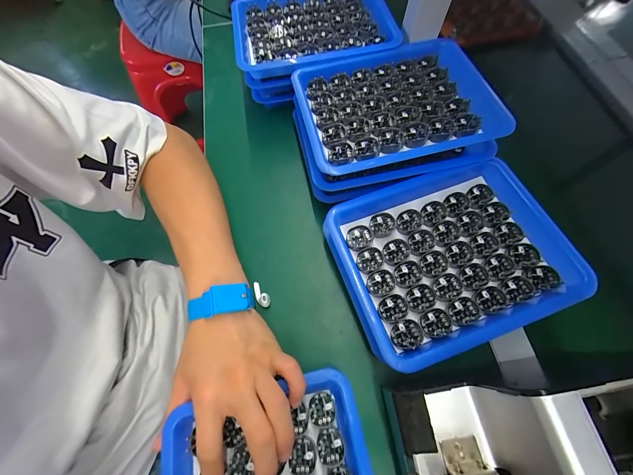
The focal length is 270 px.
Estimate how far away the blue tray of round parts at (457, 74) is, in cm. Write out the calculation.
Edge pixels: (306, 129), (489, 85)
Actual size ≈ 22.3 cm
Size in pixels = sqrt((489 - 306)^2 + (129 - 85)^2) = 188 px
Depth = focal length * actual size / size in pixels = 270 * 22.3 / 188 = 32.0 cm
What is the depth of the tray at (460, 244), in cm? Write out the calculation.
Edge pixels: (351, 302), (551, 218)
Actual size ≈ 22.3 cm
Size in pixels = sqrt((551 - 351)^2 + (302 - 218)^2) = 217 px
Depth = focal length * actual size / size in pixels = 270 * 22.3 / 217 = 27.7 cm
